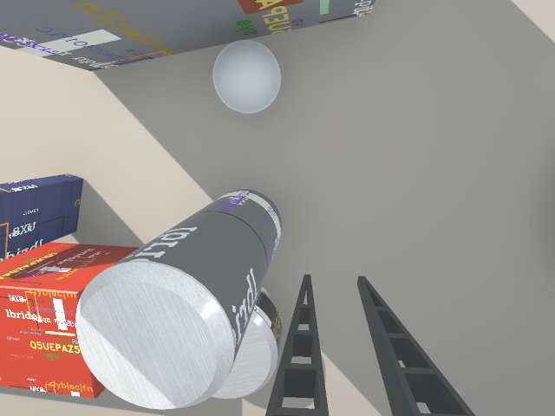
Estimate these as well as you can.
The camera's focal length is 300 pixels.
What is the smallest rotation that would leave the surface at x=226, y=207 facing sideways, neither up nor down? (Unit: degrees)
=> 0°.
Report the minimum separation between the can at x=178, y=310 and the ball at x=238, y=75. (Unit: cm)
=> 5.0 cm.
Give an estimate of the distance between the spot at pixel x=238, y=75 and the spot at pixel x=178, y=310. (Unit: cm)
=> 12.3 cm.
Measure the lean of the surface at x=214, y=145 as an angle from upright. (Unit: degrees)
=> 90°.
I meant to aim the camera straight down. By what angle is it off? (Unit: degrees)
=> 16°.
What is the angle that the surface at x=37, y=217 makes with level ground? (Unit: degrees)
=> 90°.
